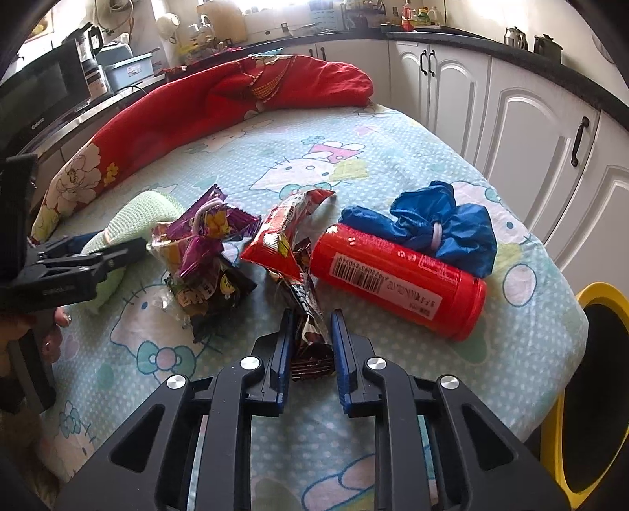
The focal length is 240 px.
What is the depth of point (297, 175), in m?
0.217
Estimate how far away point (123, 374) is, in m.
0.114
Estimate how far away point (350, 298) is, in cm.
13.2
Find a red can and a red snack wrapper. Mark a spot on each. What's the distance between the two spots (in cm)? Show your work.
Red can: at (411, 284), depth ≈ 10.5 cm
Red snack wrapper: at (269, 249), depth ≈ 11.3 cm
Offset across the image ≈ 6.8 cm
Depth offset = 11.3 - 10.5 = 0.8 cm
Total distance = √(offset across the image² + depth offset²) = √(6.8² + 0.8²) = 6.8 cm
